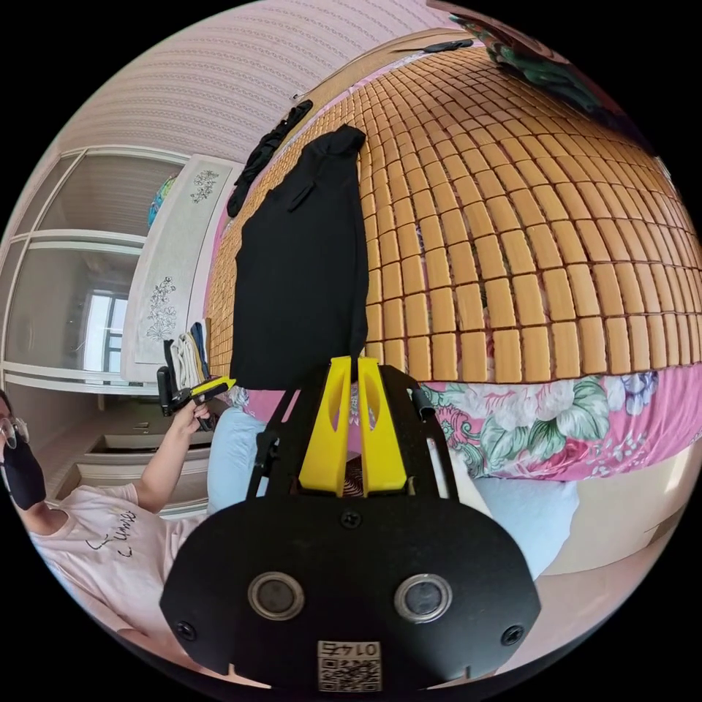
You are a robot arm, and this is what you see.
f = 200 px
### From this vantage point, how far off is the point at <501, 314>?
0.115 m

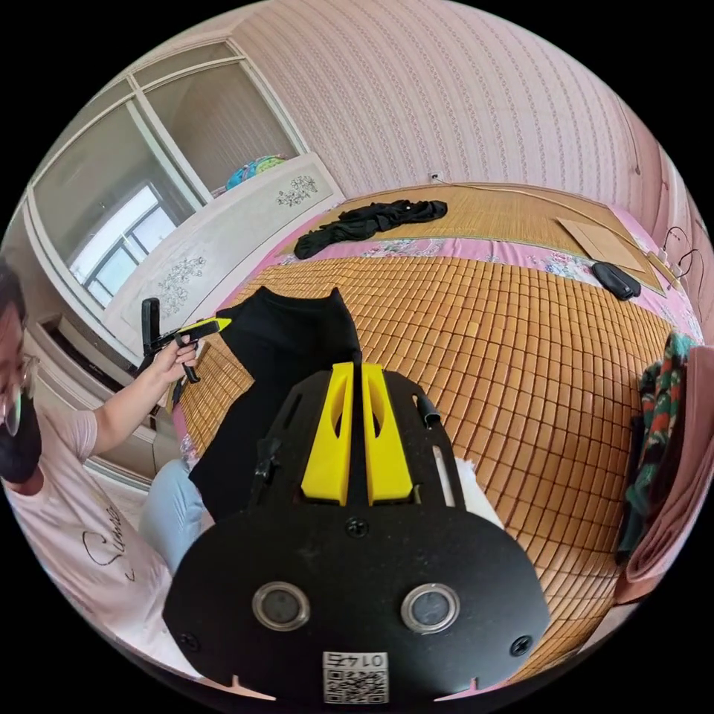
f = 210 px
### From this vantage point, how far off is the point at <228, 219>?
0.823 m

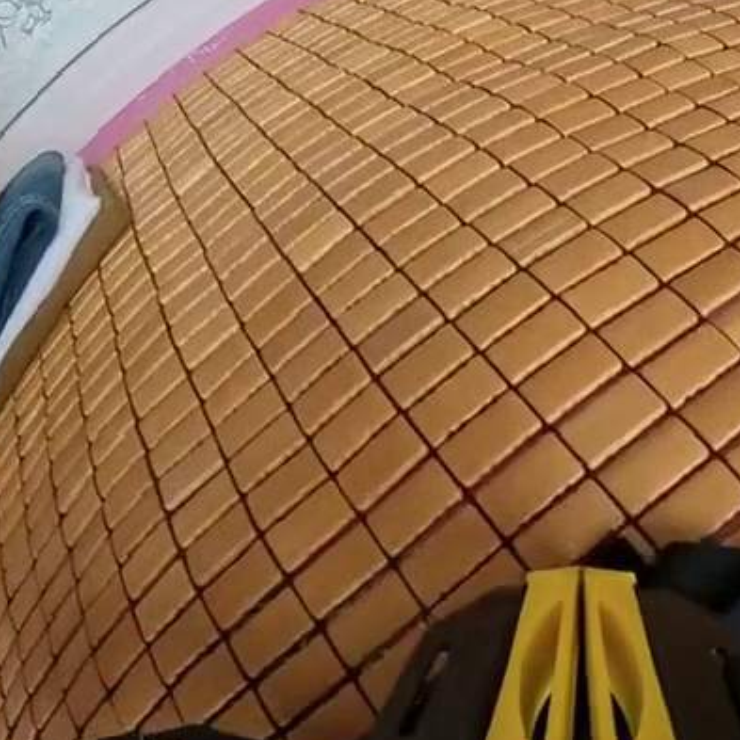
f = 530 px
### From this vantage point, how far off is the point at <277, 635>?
0.178 m

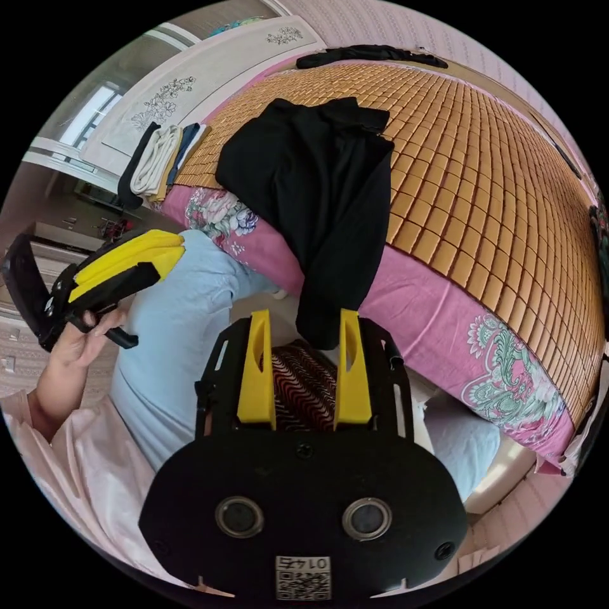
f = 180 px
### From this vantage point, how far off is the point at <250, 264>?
0.257 m

